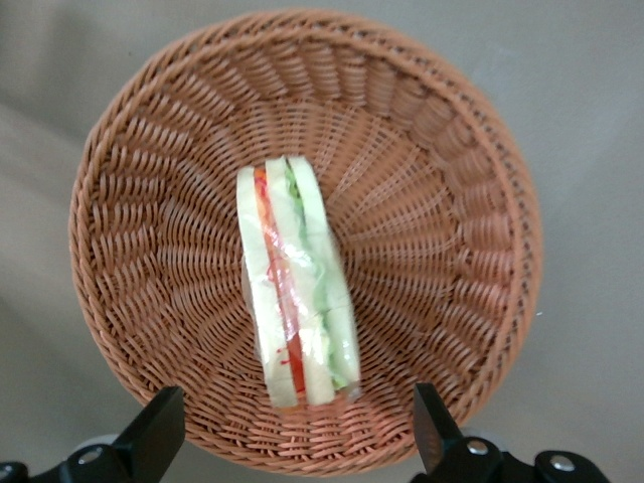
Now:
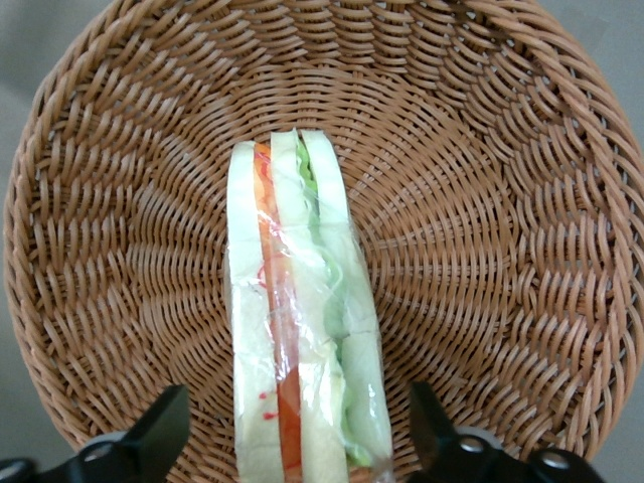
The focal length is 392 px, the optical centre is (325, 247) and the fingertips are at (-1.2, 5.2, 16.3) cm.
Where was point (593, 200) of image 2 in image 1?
[499, 202]
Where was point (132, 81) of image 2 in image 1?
[155, 125]
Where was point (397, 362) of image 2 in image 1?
[372, 323]
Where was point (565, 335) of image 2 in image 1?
[486, 296]
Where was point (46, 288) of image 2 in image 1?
[104, 287]
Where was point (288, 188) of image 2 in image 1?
[282, 207]
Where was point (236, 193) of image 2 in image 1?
[245, 212]
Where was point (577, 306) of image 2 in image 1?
[493, 276]
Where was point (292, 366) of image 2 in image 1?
[295, 332]
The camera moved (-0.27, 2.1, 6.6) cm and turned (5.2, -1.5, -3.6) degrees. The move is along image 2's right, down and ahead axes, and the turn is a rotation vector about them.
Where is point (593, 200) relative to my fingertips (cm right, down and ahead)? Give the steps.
Match in image 1: (499, 202)
Lens distortion: small
Without the rotation = (499, 202) rotated by (-5.2, 1.5, 3.6) degrees = (512, 249)
Disparity in x = 512 - 593 = -81 px
Pixels from centre = 512 - 325 = 187 px
Depth = (focal length * move right - pixels from centre * move ahead) / disparity = (392 * (-0.27) - 187 * 6.6) / (-81) = (-105.84 - 1234.2) / (-81) = -1340.04 / (-81) = 16.5 cm
Right of the camera = (x - centre x) * depth / focal length = (593 - 325) * 16.5 / 392 = 11.3 cm
Down from the camera = (y - centre y) * depth / focal length = (200 - 247) * 16.5 / 392 = -2.0 cm
From the fingertips = (right, down, depth) - fingertips = (11.3, -2.0, 16.5) - (-1.2, 5.2, 16.3) = (12.5, -7.2, 0.2) cm
Would closing now pinch that exact spot? no
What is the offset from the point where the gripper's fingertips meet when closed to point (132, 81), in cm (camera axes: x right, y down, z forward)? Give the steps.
Match in image 1: (155, 125)
Lens distortion: small
Without the rotation = (155, 125) rotated by (-5.2, 1.5, 3.6) degrees = (178, 154)
Disparity in y = 154 - 81 = 73 px
Pixels from centre = 154 - 247 = -93 px
Depth = (focal length * move down - pixels from centre * move ahead) / disparity = (392 * 2.1 - (-93) * 6.6) / 73 = (823.2 - (-613.8)) / 73 = 1437 / 73 = 19.7 cm
Right of the camera ~ -9.8 cm
Down from the camera ~ -8.5 cm
From the fingertips = (right, down, depth) - fingertips = (-9.8, -8.5, 19.7) - (-1.2, 5.2, 16.3) = (-8.6, -13.7, 3.4) cm
Would closing now pinch that exact spot? no
